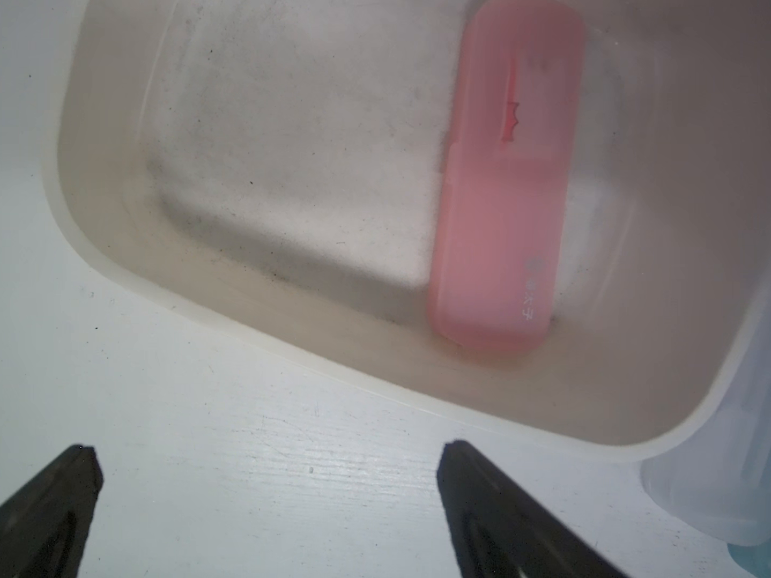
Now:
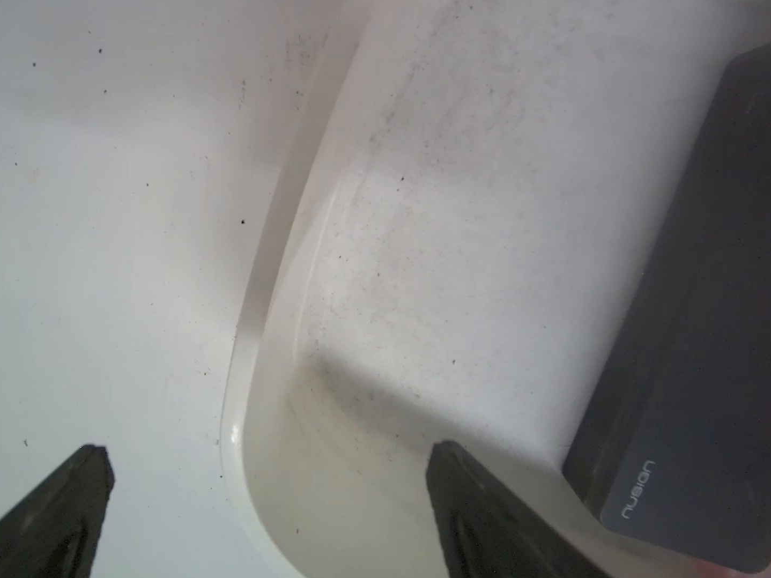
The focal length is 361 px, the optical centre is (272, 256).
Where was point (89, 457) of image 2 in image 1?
on the gripper
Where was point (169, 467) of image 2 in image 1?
[36, 320]
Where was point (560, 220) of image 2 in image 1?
[316, 75]
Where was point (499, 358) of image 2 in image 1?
[293, 178]
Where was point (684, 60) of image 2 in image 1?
out of view
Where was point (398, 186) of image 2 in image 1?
[209, 59]
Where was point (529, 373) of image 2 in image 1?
[315, 187]
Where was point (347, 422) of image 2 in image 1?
[189, 248]
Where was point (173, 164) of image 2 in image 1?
[41, 53]
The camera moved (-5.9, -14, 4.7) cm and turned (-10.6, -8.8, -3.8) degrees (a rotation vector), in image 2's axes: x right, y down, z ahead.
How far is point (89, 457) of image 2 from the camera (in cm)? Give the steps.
Match in image 1: it moves with the camera, so can't triangulate
Estimated depth ~ 8.7 cm
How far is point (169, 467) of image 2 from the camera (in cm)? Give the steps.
Match in image 1: (36, 320)
Lens distortion: small, but non-square pixels can throw off triangulation
Estimated depth ~ 22.5 cm
